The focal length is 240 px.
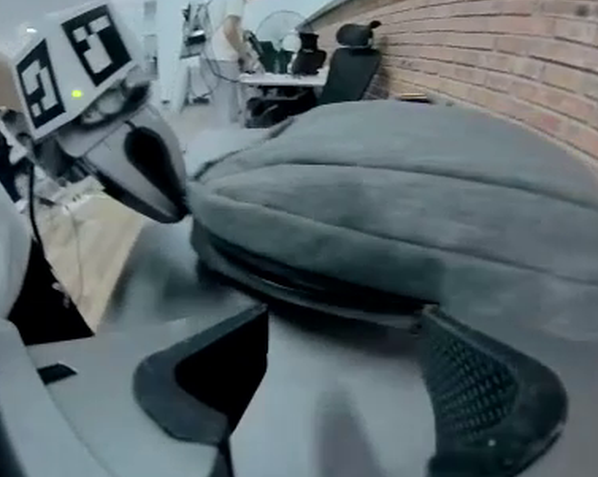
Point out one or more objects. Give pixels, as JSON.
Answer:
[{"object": "bag", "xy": [417, 211]}]

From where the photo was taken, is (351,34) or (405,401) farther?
(351,34)

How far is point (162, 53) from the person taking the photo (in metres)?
3.016

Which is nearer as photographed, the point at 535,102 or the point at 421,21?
the point at 535,102

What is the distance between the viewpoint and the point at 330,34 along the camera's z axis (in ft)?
5.847

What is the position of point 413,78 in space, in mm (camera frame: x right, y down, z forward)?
(495, -703, 824)

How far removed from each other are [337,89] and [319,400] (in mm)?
1432

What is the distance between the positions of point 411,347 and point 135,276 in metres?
0.254

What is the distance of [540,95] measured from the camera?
0.338 m

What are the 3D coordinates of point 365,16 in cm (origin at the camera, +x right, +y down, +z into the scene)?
(39.7, -146.2, 111.9)

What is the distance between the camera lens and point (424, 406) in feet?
0.461

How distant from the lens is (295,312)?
202 millimetres

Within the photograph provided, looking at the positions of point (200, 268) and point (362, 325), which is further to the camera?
point (200, 268)

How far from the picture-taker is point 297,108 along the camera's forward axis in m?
1.655

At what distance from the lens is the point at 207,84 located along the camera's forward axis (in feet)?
4.728

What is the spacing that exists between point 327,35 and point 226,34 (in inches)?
49.82

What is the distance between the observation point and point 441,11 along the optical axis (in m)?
0.548

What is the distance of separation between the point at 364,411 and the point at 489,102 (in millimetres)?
811
